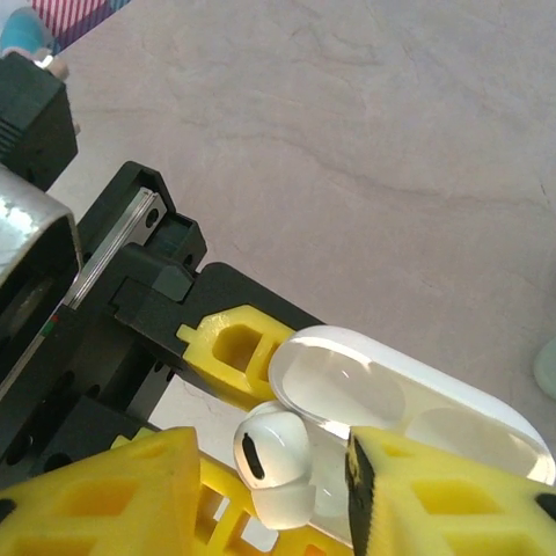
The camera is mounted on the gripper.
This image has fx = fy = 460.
> How much should the hand move in the plane at right angles to the fingers to point right at the white earbud? Reply in plain English.
Shift 0.0 cm to the left and 0.1 cm up.
